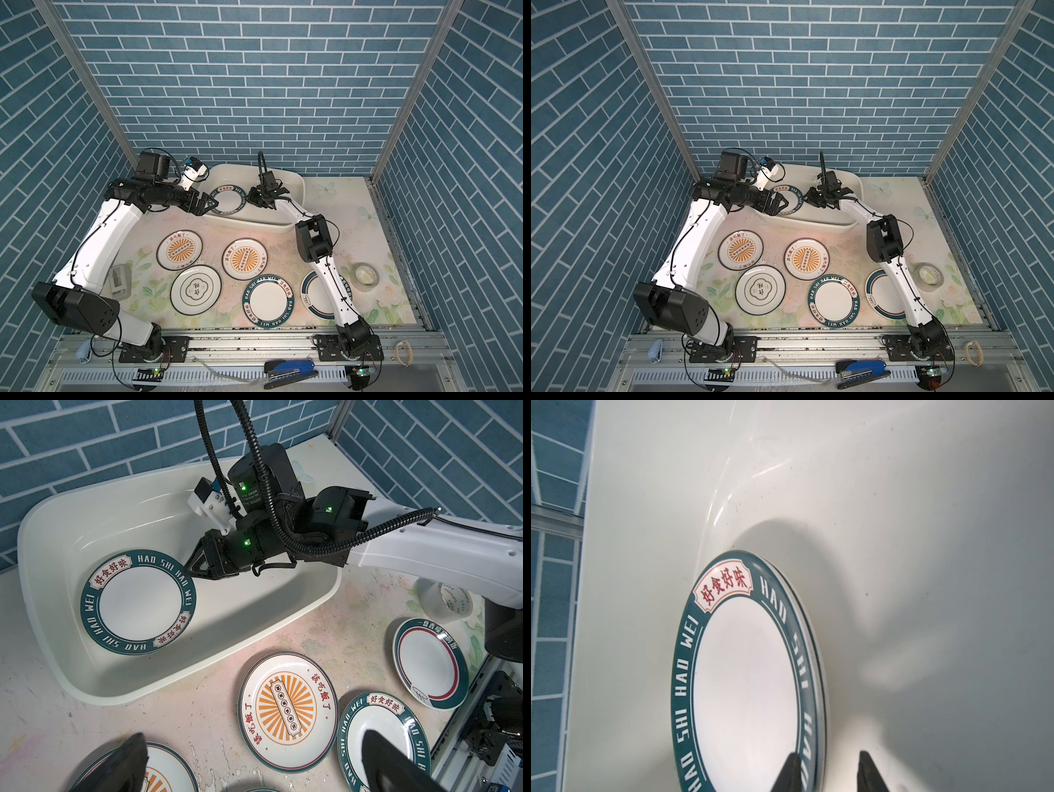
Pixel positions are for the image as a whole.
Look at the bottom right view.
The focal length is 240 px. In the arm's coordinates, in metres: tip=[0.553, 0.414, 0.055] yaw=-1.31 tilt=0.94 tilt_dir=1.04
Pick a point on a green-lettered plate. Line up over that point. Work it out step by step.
Green-lettered plate: pixel (742, 684)
Going straight down, the gripper lands at: (821, 763)
Error right in the image ≈ -0.082 m
Error up in the image ≈ 0.023 m
Image right, in the arm's axes = (cos(yaw), sin(yaw)) = (cos(-1.31), sin(-1.31)) = (0.258, -0.966)
Image up, in the arm's axes = (-sin(yaw), cos(yaw)) = (0.966, 0.258)
Move = error right × image right + error up × image up = -0.082 × (0.258, -0.966) + 0.023 × (0.966, 0.258) = (0.001, 0.085) m
Target = tip + move = (0.553, 0.414) + (0.001, 0.085) = (0.554, 0.499) m
Distance to move = √(0.001² + 0.085²) = 0.085 m
Lined up to begin with (within 0.02 m)? 0.085 ≥ 0.02, so no
